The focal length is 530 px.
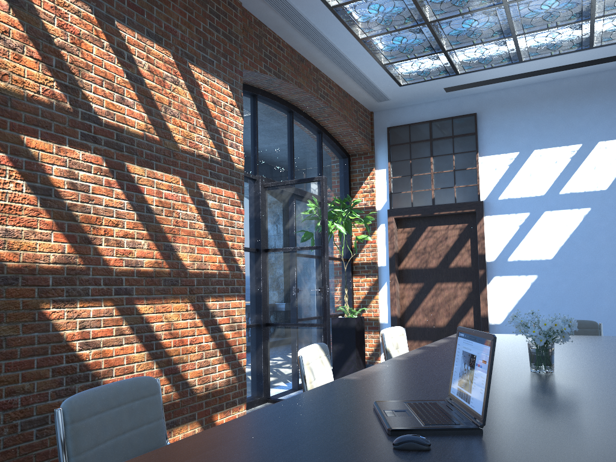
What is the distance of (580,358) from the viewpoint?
307 centimetres

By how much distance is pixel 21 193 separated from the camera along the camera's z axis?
2.99 metres

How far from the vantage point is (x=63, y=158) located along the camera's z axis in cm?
324

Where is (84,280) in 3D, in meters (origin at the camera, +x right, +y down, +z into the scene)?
(-1.40, 0.18, 3.34)

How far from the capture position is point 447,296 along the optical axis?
7745mm

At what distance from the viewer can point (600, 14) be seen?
551 centimetres

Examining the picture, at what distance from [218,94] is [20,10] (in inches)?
73.7

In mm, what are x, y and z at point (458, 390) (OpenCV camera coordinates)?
(509, 467, 1807)

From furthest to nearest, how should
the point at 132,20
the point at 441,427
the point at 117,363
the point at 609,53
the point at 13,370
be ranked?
1. the point at 609,53
2. the point at 132,20
3. the point at 117,363
4. the point at 13,370
5. the point at 441,427

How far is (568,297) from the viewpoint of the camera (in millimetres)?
6973

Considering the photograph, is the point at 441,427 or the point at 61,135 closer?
the point at 441,427

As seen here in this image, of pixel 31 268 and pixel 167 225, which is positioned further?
pixel 167 225

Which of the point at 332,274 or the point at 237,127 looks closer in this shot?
the point at 237,127

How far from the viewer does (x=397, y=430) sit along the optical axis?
1.52 meters

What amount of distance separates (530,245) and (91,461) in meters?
6.73

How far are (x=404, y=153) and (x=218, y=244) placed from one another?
14.3 feet

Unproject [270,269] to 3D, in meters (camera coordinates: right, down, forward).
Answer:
(-0.42, 0.20, 6.02)

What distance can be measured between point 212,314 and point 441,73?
454 centimetres

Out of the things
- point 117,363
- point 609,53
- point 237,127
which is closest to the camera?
point 117,363

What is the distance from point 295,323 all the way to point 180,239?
6.76 ft

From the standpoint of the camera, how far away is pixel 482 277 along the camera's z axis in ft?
24.3

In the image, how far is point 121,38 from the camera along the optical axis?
3.71 meters

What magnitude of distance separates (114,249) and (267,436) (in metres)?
2.40
